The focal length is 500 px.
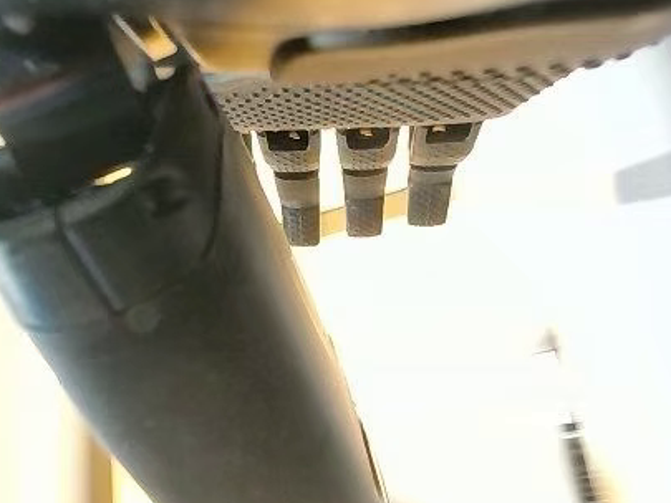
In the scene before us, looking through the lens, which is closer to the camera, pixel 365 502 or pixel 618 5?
pixel 618 5

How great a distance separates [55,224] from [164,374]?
2.1 centimetres

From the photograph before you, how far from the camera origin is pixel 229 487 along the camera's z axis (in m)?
0.070

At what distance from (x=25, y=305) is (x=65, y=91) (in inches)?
0.92

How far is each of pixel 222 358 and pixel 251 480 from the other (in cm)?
2.3

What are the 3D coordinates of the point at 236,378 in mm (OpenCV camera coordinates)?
(-13, 16, 62)

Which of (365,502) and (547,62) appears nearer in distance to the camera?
(547,62)

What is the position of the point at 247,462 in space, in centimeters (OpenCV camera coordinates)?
(-1.3, 3.0, 6.8)

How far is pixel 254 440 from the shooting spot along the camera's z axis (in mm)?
67

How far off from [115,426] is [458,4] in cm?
6.2

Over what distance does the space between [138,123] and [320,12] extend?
20 mm

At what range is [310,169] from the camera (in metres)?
0.137

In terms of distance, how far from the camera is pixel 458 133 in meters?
0.114

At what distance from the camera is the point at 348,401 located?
8.4cm

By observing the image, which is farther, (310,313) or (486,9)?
(310,313)

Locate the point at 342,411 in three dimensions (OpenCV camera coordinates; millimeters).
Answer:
(1, 26, 79)

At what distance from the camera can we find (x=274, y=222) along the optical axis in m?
0.067

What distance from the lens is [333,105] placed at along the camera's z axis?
7.6 centimetres

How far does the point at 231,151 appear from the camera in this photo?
0.194ft

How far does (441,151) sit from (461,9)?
0.072 m

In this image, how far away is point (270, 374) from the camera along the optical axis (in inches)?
2.55
